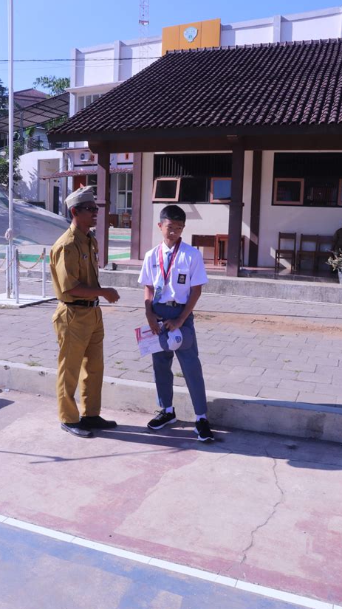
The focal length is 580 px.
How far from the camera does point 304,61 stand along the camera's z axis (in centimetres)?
1469

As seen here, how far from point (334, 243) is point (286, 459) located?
9458 millimetres

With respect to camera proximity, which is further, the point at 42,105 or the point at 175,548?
the point at 42,105

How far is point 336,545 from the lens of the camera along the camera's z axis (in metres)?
3.18

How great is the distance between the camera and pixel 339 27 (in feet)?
65.4

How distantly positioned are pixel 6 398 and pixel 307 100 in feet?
31.4

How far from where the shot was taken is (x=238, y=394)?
520 centimetres

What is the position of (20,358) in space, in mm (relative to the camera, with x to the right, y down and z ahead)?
(-1651, 591, 6373)

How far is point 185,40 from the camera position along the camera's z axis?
22.1 m

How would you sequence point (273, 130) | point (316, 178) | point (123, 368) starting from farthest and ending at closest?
point (316, 178) → point (273, 130) → point (123, 368)

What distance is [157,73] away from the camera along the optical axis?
16.3m

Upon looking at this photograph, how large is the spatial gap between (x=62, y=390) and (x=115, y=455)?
0.68 meters

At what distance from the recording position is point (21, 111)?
39655 mm

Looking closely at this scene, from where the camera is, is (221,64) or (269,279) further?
(221,64)

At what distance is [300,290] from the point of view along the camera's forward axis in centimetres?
1148

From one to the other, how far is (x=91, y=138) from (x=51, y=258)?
955 cm

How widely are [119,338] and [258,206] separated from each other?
776 cm

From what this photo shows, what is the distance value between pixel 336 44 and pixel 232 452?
47.0ft

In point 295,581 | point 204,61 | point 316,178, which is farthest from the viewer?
point 204,61

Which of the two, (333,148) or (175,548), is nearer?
(175,548)

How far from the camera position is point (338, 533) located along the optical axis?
3313 millimetres

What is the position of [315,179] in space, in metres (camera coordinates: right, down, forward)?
(3.40, -2.95, 13.65)

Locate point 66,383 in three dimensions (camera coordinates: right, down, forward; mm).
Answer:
(-824, 621, 4571)
